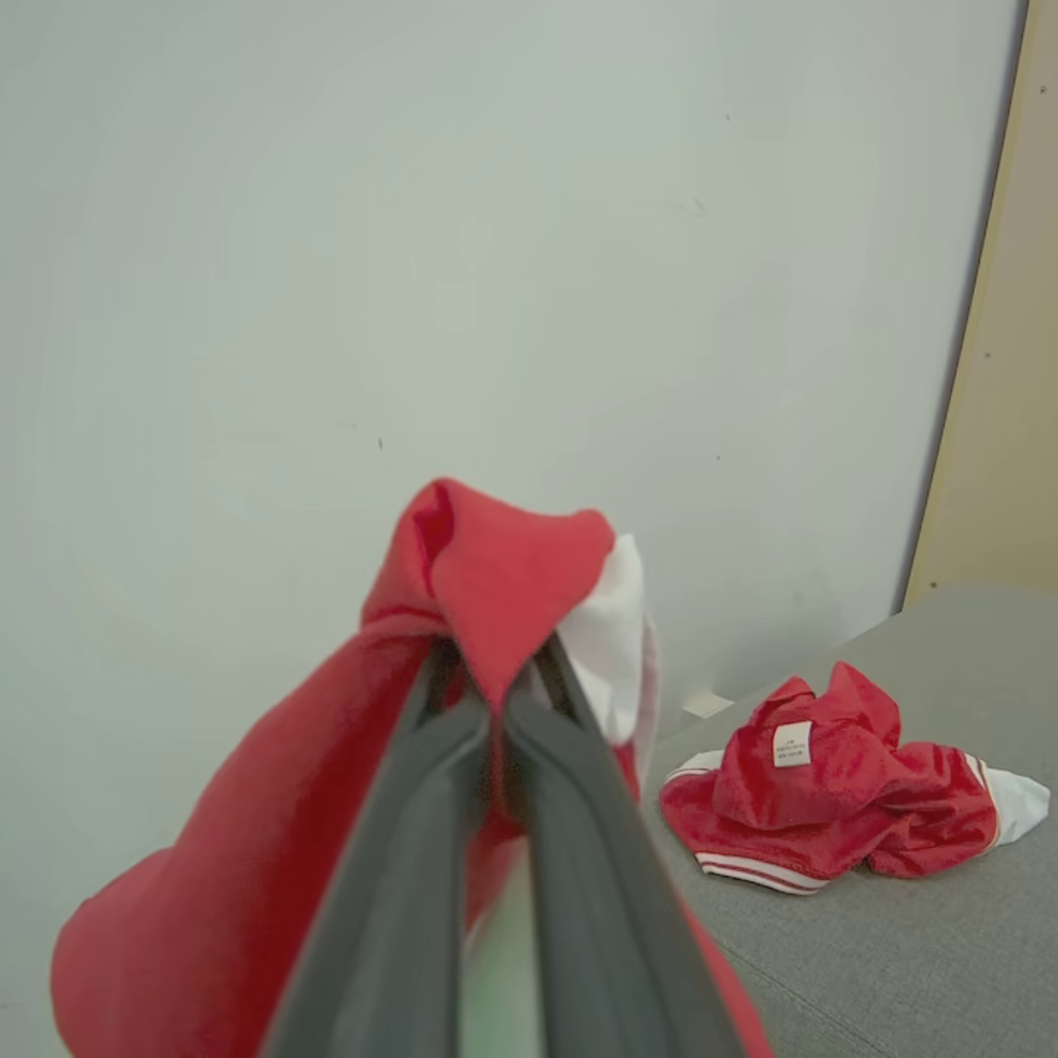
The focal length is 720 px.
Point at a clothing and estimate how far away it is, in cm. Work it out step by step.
Pixel: (819, 798)
Endpoints: (769, 697), (912, 876)
Size in the image = √((912 - 769)² + (876 - 697)²) = 229 px
Physical size ≈ 14.8 cm
Depth = focal length × physical size / size in the image = 720 × 14.8 / 229 = 46.5 cm
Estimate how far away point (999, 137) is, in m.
1.429
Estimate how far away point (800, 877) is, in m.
0.467
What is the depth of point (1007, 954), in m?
0.417
